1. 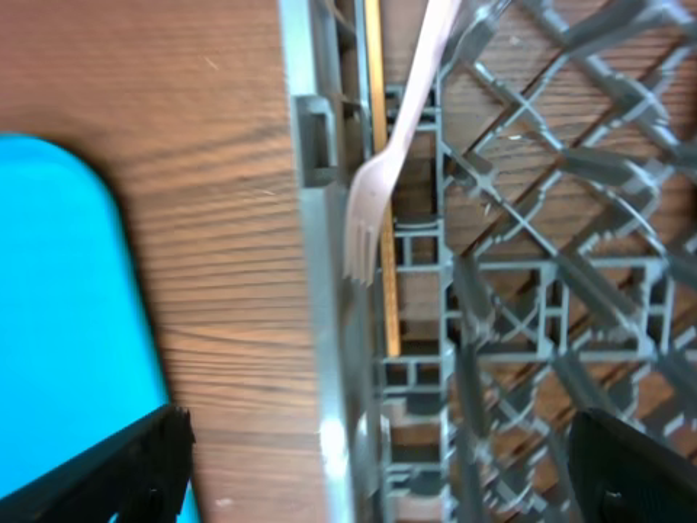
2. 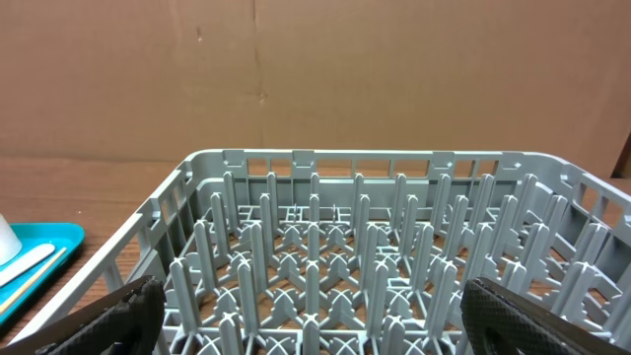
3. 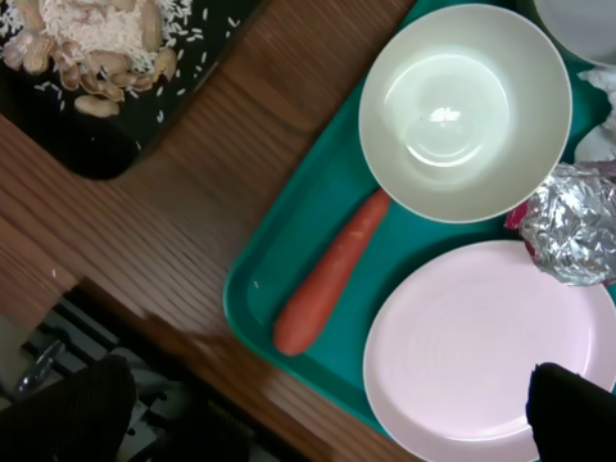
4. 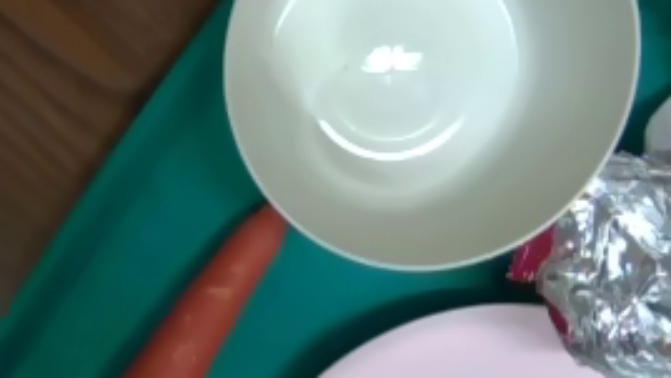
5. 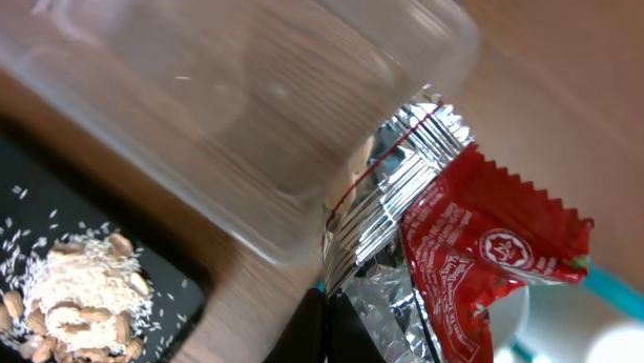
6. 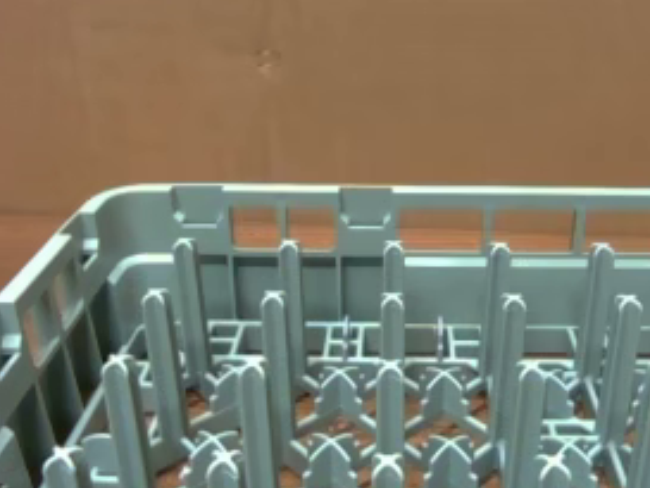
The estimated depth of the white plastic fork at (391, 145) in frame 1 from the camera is 191 mm.
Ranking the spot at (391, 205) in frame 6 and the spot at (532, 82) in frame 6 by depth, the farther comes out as the spot at (532, 82) in frame 6.
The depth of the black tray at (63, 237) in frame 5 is 303 mm.
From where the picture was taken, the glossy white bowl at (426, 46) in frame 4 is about 292 mm away.
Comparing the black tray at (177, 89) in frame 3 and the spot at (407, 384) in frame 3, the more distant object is the spot at (407, 384) in frame 3.
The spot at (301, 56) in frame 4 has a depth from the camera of 283 mm.
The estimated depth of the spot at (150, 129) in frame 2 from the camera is 629 mm.
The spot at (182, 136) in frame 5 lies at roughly 300 mm from the camera.
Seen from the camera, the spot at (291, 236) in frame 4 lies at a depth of 293 mm.
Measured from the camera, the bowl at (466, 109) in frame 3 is 267 mm away.
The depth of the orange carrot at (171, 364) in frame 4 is 268 mm.
